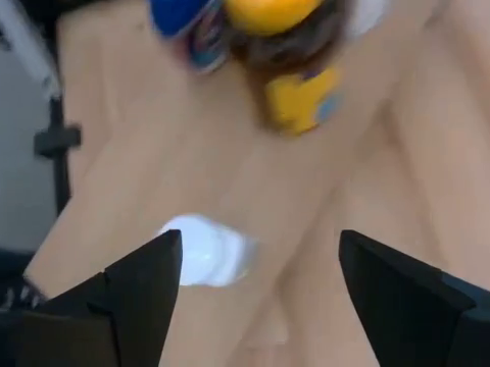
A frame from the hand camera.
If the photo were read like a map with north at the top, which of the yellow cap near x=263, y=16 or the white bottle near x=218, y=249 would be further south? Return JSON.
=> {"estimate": "the white bottle"}
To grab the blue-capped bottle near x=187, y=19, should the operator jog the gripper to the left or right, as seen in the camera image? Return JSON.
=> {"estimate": "left"}
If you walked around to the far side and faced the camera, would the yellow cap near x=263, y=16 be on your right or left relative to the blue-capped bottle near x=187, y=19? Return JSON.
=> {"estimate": "left"}
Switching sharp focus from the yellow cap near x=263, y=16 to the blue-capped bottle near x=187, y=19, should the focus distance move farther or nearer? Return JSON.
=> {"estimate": "farther"}
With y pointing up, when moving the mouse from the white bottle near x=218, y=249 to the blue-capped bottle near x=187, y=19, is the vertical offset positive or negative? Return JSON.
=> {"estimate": "positive"}
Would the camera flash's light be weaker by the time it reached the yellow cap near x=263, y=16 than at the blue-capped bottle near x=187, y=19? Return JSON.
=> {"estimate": "no"}
